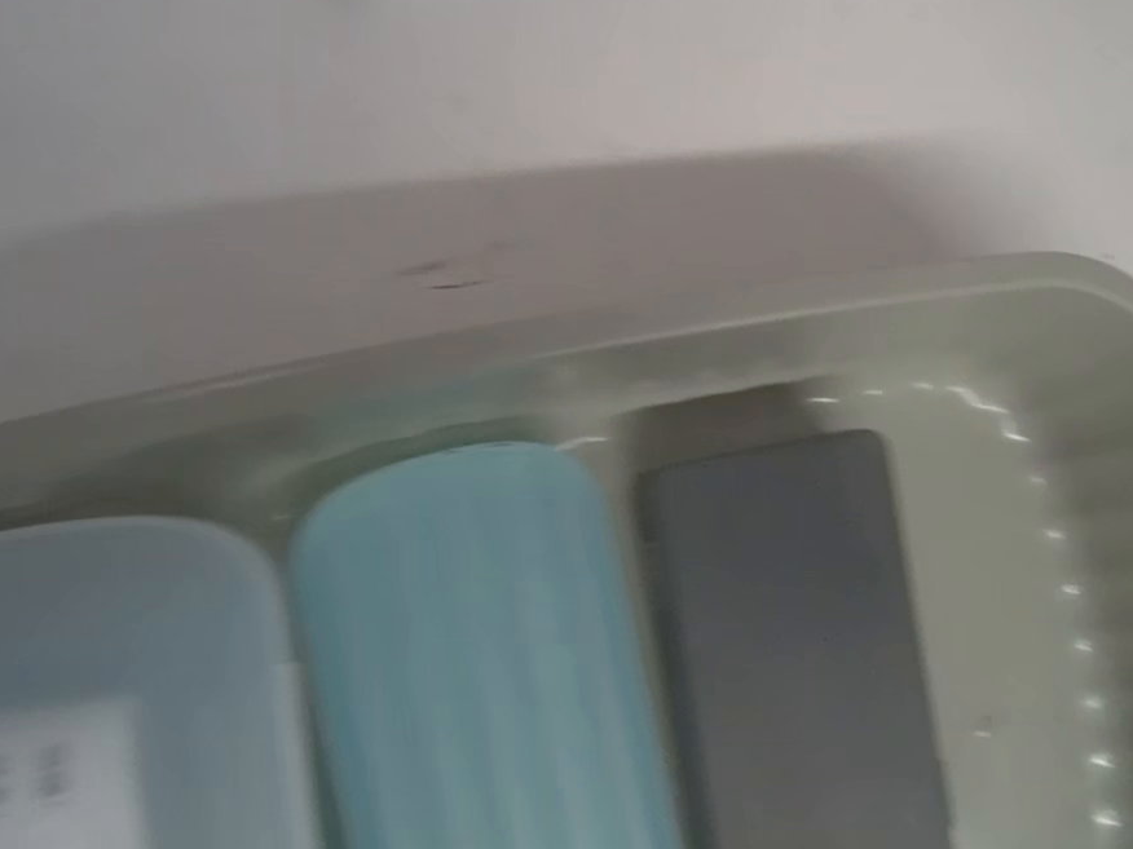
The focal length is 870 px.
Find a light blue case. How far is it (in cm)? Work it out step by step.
Pixel: (466, 614)
Endpoints: (350, 845), (664, 780)
Size in pixels = √((664 - 350)² + (845 - 780)²) = 321 px
Real size ≈ 7.7 cm
Depth = focal length × real size / size in pixels = 870 × 7.7 / 321 = 20.9 cm
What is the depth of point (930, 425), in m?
0.274
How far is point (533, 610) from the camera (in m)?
0.211
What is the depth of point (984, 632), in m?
0.273
